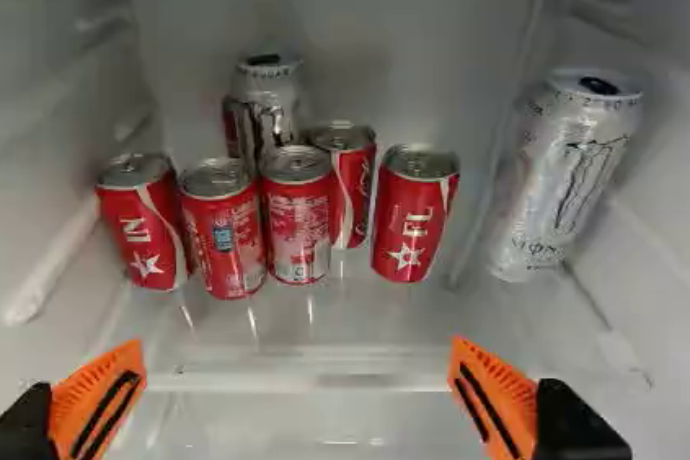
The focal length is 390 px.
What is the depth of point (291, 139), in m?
0.311
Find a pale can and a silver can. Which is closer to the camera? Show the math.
Pale can: pixel (561, 175), depth ≈ 25.5 cm
Silver can: pixel (266, 87), depth ≈ 28.6 cm
Depths: 25.5 < 28.6
Answer: pale can
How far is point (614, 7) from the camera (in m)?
0.272
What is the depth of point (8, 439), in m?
0.110
